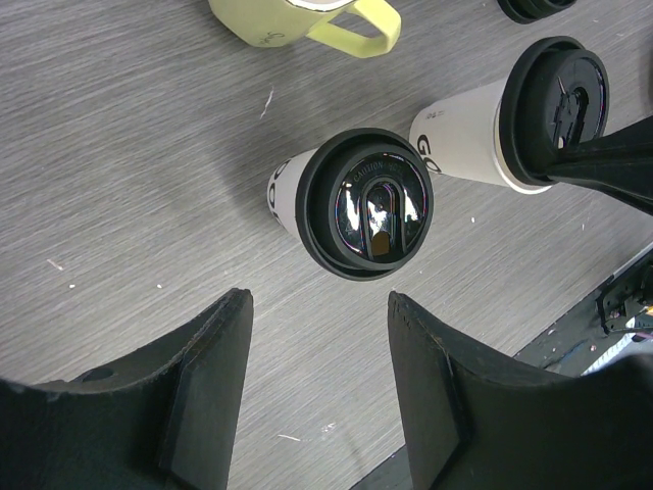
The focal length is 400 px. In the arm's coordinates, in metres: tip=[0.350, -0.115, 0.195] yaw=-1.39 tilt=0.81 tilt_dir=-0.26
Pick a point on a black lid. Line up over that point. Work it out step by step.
Black lid: at (363, 209)
Going straight down, the gripper lands at: (225, 236)
Offset right in the image ≈ 0.052 m
Offset up in the image ≈ 0.027 m
Image right, in the arm's axes = (cos(yaw), sin(yaw)) = (cos(-1.39), sin(-1.39)) = (0.180, -0.984)
Image up, in the arm's axes = (-sin(yaw), cos(yaw)) = (0.984, 0.180)
Move = offset right × image right + offset up × image up = 0.052 × (0.180, -0.984) + 0.027 × (0.984, 0.180) = (0.036, -0.046) m
Target = tip + move = (0.350, -0.115) + (0.036, -0.046) = (0.386, -0.161) m
Length of the move = √(0.036² + (-0.046)²) = 0.058 m
Already lined up (within 0.02 m)? 0.058 ≥ 0.02, so no
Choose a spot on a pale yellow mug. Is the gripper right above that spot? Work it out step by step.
Pale yellow mug: at (263, 22)
Going straight down, the gripper lands at: (225, 236)
Offset right in the image ≈ 0.012 m
Offset up in the image ≈ 0.131 m
Image right, in the arm's axes = (cos(yaw), sin(yaw)) = (cos(-1.39), sin(-1.39)) = (0.180, -0.984)
Image up, in the arm's axes = (-sin(yaw), cos(yaw)) = (0.984, 0.180)
Move = offset right × image right + offset up × image up = 0.012 × (0.180, -0.984) + 0.131 × (0.984, 0.180) = (0.131, 0.012) m
Target = tip + move = (0.350, -0.115) + (0.131, 0.012) = (0.481, -0.103) m
Length of the move = √(0.131² + 0.012²) = 0.132 m
Lined up (within 0.02 m)? 0.132 ≥ 0.02, so no
